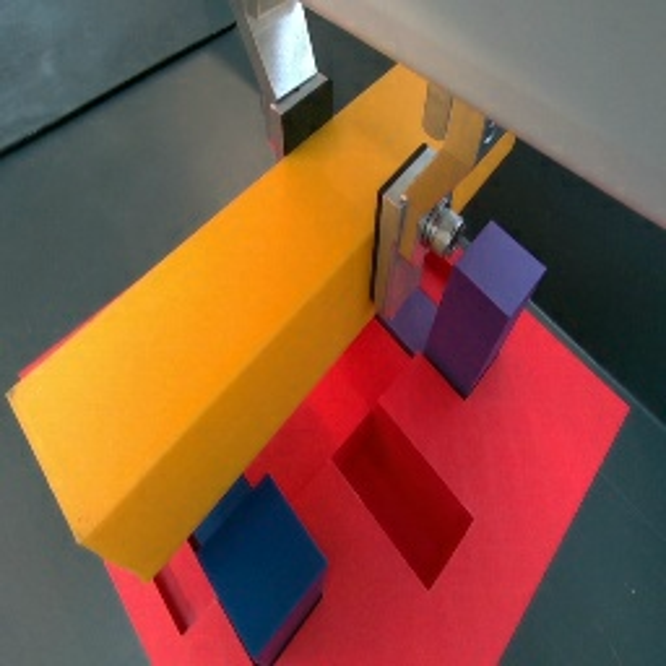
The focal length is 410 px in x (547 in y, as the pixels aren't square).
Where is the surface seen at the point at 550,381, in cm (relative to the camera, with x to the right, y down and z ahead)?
(12.3, 2.0, 22.0)

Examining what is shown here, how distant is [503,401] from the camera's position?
0.214 meters

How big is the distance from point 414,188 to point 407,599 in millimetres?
133

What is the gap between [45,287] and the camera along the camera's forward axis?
299 millimetres

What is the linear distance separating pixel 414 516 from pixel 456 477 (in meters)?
0.045

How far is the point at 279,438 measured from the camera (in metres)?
0.212

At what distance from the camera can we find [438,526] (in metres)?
0.219

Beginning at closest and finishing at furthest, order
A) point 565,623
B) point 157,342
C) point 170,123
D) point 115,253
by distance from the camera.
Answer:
point 157,342 → point 565,623 → point 115,253 → point 170,123

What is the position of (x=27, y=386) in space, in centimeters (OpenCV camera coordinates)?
(-6.9, 0.9, 9.2)

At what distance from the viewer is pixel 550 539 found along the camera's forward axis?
0.185 m

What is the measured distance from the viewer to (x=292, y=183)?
0.124m

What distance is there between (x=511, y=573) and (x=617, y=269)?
17.2 centimetres

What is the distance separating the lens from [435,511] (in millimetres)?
214

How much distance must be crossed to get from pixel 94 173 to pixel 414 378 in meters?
0.306

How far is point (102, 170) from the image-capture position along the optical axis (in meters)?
0.351

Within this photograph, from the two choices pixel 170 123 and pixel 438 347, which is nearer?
pixel 438 347

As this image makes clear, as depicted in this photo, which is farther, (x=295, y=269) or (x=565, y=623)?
(x=565, y=623)

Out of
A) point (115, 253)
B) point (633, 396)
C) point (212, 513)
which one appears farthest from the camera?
point (115, 253)

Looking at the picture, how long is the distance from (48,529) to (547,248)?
0.346 metres

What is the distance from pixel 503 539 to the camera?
0.185 m

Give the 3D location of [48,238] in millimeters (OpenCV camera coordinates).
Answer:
(-219, -56, 318)

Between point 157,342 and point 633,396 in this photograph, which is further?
point 633,396

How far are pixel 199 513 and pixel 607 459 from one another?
26.6 centimetres
